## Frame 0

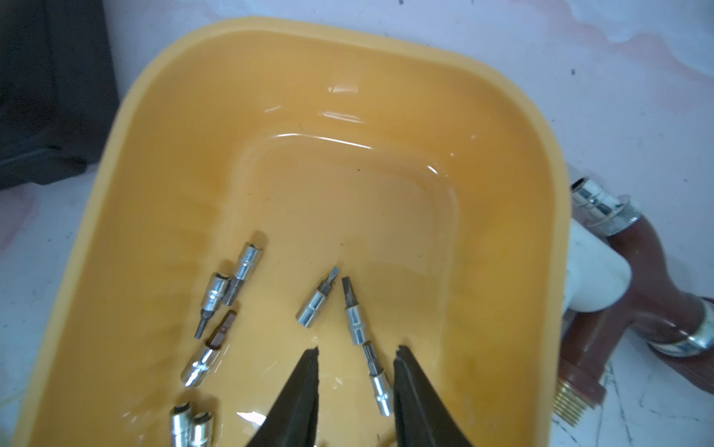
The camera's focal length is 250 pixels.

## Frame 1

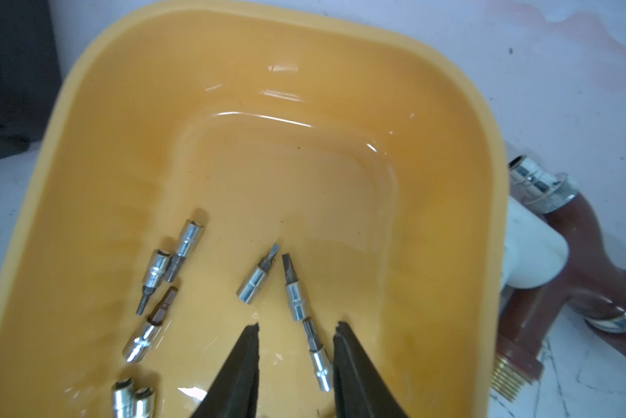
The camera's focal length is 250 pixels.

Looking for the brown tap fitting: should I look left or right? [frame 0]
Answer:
right
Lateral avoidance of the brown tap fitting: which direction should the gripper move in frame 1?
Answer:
left
